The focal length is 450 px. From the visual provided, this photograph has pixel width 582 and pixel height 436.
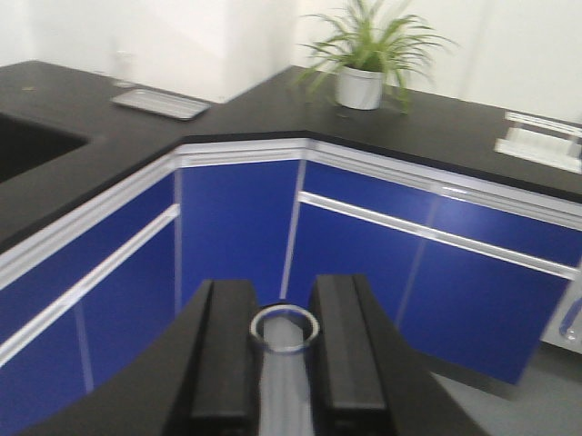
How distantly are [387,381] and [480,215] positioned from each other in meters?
1.237

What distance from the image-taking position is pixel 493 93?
66.70 inches

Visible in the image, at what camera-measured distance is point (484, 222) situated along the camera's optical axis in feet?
3.980

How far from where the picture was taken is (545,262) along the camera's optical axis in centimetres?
120.2

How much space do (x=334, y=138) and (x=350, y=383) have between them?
1.166 metres

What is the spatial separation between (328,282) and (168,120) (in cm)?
112.9

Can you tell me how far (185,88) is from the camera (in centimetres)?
136.4

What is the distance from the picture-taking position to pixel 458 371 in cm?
156.4

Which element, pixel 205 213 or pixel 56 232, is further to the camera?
pixel 205 213

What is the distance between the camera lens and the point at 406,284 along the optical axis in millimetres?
1399

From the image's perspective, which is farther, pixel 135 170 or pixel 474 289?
pixel 474 289

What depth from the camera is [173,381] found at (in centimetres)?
7.8

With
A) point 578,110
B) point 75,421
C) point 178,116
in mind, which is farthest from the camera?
point 578,110

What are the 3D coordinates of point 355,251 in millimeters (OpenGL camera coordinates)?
(232, -162, -1410)

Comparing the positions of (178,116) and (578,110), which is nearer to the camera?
(178,116)

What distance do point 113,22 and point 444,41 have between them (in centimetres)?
115.5

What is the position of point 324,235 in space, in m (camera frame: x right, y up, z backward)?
(0.136, -0.115, -1.429)

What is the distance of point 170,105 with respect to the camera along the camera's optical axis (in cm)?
126.0

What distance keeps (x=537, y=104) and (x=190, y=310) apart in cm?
186.7

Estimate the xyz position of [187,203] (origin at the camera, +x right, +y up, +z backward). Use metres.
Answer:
(-0.259, -0.012, -1.236)

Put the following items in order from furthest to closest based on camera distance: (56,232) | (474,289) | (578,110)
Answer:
(578,110)
(474,289)
(56,232)

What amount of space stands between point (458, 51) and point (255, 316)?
179.2 cm

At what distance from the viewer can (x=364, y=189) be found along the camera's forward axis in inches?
51.18
